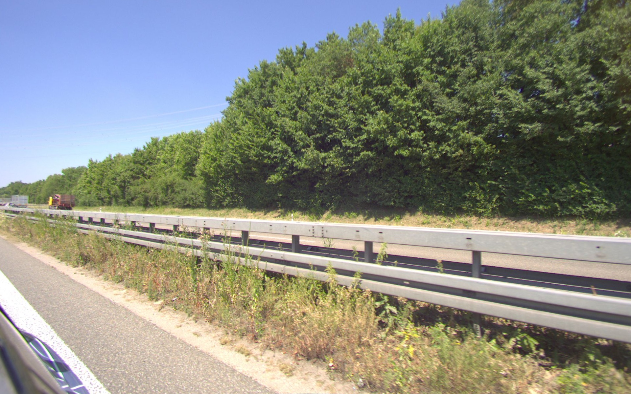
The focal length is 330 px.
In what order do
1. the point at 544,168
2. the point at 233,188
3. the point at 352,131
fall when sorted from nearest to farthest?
the point at 544,168 → the point at 352,131 → the point at 233,188

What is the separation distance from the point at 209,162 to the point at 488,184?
35218 mm

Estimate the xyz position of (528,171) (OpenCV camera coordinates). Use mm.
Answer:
(14123, -1534, 21197)

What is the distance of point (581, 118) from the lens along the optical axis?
20631 millimetres

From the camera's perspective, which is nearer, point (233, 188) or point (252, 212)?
point (252, 212)

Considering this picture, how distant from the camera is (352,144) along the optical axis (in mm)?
28035

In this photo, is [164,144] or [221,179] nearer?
[221,179]

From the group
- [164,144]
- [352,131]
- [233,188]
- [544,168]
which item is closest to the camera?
[544,168]

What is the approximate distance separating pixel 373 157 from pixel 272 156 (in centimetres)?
1280

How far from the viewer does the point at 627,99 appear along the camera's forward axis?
1707 cm

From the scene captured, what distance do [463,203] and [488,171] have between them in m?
2.77

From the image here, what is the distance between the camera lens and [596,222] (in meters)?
18.8

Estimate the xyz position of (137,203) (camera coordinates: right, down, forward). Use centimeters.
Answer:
(-3237, 140, 6124)

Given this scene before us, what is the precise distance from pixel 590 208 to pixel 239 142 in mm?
30352

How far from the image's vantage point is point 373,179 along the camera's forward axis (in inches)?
1152

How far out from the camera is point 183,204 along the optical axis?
2058 inches

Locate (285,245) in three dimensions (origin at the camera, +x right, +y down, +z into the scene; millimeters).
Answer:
(-936, 1822, 12284)

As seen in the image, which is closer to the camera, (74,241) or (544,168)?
(74,241)

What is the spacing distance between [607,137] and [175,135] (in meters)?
69.1

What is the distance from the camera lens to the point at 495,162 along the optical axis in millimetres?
22125

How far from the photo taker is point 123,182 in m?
67.9

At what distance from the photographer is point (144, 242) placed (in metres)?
7.83

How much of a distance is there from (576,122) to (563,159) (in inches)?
118
